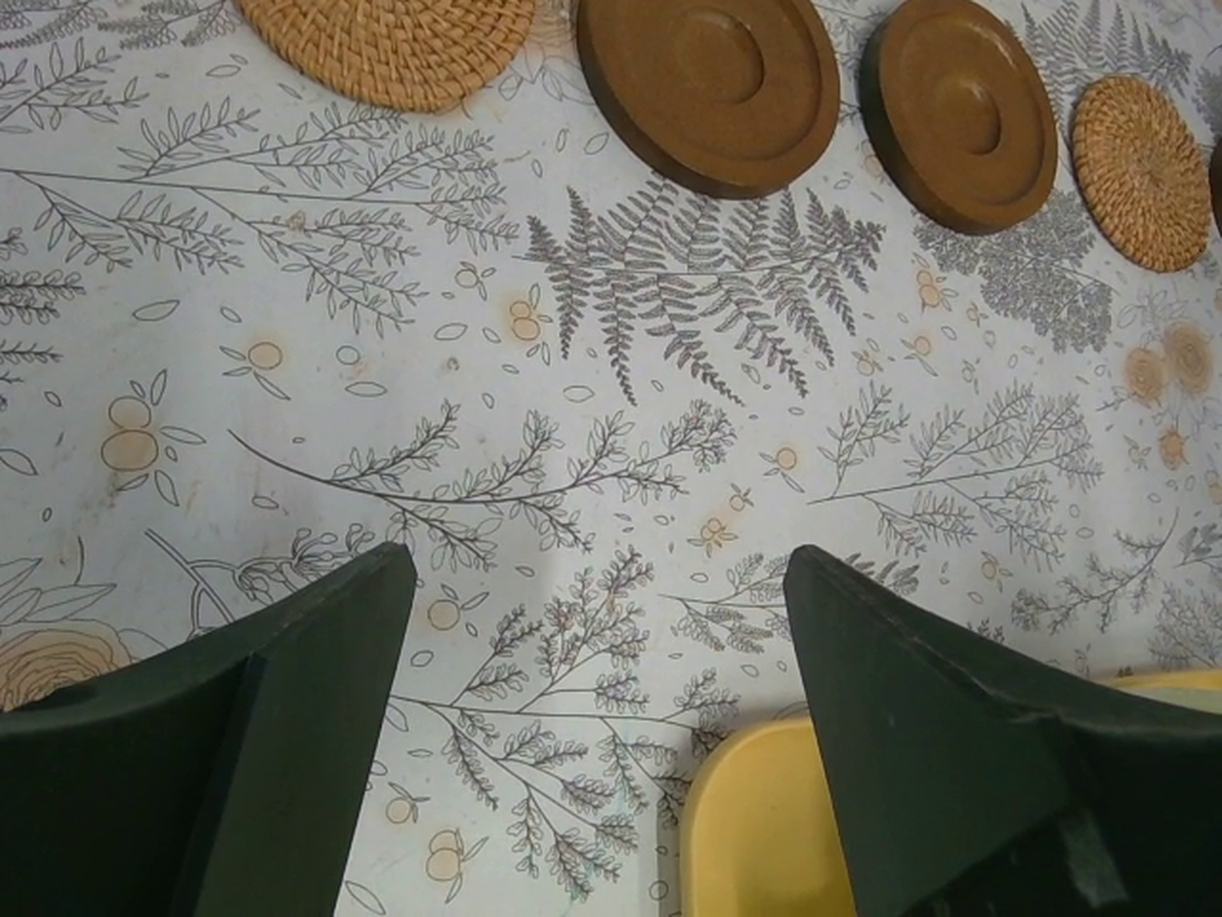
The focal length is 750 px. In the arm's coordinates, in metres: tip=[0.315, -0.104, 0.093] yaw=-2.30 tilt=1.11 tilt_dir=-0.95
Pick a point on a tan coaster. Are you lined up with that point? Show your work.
Tan coaster: pixel (1138, 163)
Where the gripper would land if lowered vertically: (492, 578)
Offset right in the image ≈ 0.329 m
Offset up in the image ≈ 0.215 m
Image right, in the arm's axes = (cos(yaw), sin(yaw)) = (cos(-2.30), sin(-2.30)) = (-0.666, -0.746)
Image up, in the arm's axes = (-sin(yaw), cos(yaw)) = (0.746, -0.666)
Move = offset right × image right + offset up × image up = 0.329 × (-0.666, -0.746) + 0.215 × (0.746, -0.666) = (-0.059, -0.389) m
New position = tip + move = (0.315, -0.104) + (-0.059, -0.389) = (0.256, -0.493) m
Length of the move = √((-0.059)² + (-0.389)²) = 0.393 m
Lined up (within 0.02 m)? 0.393 ≥ 0.02, so no
